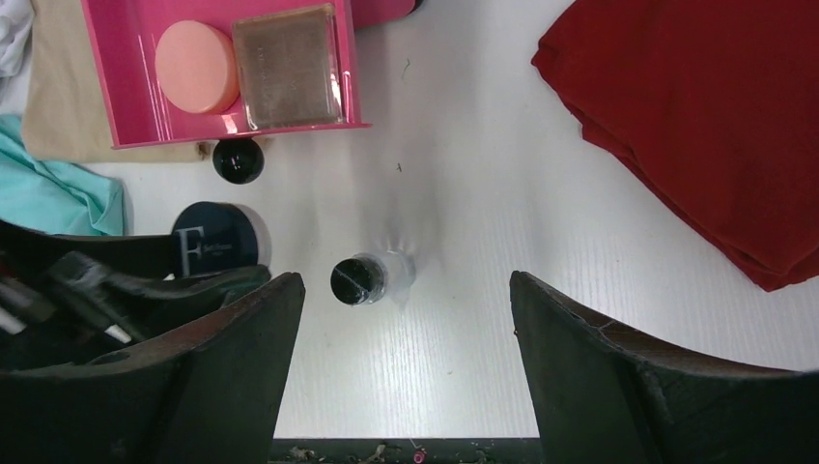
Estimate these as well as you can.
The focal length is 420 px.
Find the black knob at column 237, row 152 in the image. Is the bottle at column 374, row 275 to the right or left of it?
Right.
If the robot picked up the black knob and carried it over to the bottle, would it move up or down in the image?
Down.
